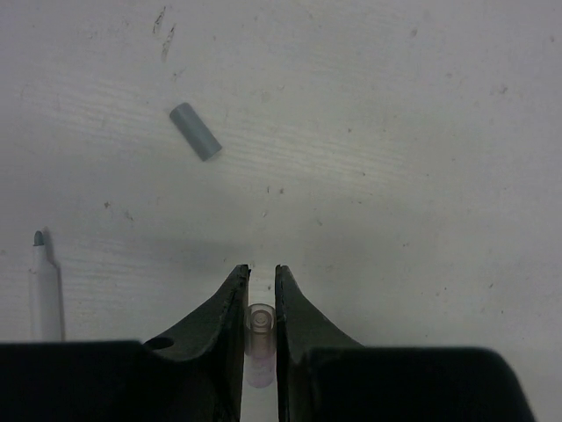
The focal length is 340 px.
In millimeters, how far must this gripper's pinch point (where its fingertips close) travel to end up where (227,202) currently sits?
61

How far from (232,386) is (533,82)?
0.875ft

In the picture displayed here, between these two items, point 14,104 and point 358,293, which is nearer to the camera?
point 14,104

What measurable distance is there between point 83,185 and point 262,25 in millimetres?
128

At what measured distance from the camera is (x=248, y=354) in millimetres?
126

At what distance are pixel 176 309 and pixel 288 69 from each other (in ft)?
0.49

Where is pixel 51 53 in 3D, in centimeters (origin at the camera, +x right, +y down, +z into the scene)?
(-11.5, -7.8, 16.5)

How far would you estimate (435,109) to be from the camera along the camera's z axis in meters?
0.21

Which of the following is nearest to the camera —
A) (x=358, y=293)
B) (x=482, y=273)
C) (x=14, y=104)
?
(x=14, y=104)

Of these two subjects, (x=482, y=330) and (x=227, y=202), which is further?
(x=482, y=330)

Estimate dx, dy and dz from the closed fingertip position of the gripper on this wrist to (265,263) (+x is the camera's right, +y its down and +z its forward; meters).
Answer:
(-0.004, 0.005, 0.056)

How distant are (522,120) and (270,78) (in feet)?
0.57

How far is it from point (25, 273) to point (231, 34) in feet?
0.54

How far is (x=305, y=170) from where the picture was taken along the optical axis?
0.20m

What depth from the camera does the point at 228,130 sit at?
0.19m

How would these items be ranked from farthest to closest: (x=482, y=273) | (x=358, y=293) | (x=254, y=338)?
(x=482, y=273) > (x=358, y=293) > (x=254, y=338)

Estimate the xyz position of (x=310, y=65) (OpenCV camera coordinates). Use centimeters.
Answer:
(1.4, -8.4, 19.4)

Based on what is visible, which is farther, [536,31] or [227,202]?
[536,31]

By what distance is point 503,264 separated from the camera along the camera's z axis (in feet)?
0.80

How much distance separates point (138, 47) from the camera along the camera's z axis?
0.568 feet

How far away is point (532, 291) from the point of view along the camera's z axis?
253mm

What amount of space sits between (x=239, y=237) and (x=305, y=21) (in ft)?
0.42

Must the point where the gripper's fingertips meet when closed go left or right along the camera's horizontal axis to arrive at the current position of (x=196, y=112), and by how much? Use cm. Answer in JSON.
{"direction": "left", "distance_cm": 4.0}

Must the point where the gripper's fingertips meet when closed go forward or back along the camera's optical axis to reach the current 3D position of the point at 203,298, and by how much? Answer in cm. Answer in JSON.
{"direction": "forward", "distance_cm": 5.0}

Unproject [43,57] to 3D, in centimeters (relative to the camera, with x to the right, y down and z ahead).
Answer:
(-11.8, -7.6, 16.5)

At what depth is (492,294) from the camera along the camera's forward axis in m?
0.24

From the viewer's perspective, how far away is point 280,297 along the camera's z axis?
0.10 m
